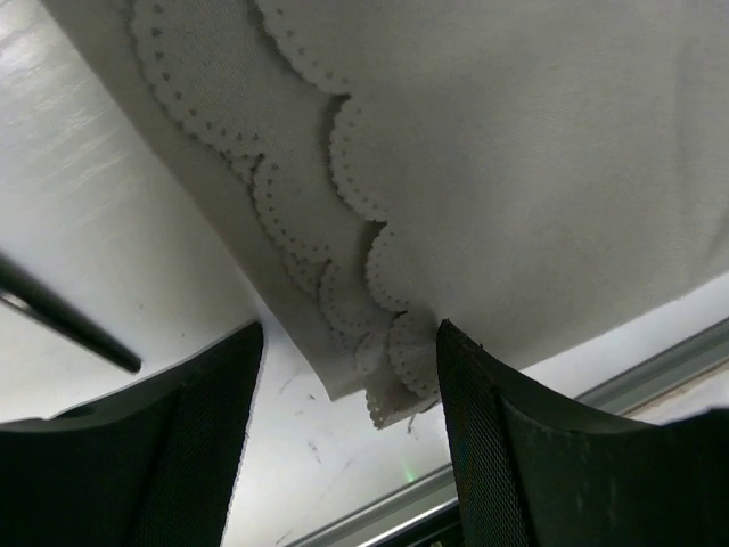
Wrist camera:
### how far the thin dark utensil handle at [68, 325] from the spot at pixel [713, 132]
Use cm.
20.8 cm.

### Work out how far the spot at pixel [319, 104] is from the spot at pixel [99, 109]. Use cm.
4.8 cm.

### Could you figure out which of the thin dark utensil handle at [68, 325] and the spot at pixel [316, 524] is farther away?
The spot at pixel [316, 524].

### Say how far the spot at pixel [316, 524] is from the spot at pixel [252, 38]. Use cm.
25.4 cm.

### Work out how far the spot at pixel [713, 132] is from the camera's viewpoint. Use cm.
14.4 cm.

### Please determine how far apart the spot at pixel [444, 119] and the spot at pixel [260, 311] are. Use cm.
8.1 cm.

